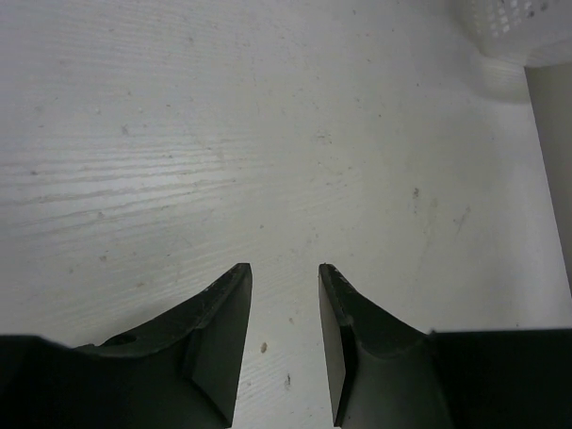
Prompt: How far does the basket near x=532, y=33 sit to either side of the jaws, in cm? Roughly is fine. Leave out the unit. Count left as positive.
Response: -27

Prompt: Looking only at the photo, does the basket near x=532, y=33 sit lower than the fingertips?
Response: no

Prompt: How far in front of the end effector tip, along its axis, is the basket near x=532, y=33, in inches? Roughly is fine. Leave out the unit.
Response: 14

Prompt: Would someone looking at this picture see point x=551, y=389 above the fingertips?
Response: no

